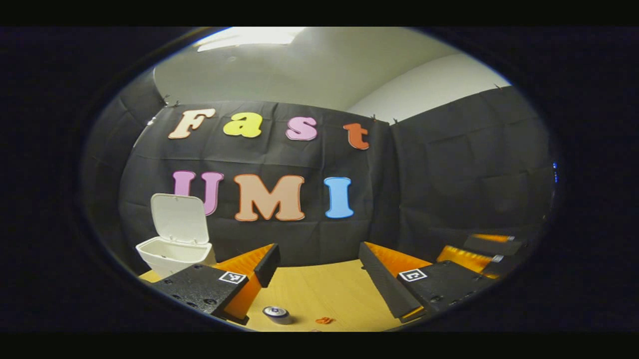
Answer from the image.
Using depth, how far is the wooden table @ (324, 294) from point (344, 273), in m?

0.222

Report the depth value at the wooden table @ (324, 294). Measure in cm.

47.0

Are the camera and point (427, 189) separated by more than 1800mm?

Nope.

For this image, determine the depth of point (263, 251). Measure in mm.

122

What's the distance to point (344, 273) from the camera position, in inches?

26.2

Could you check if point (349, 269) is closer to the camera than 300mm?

Nope.

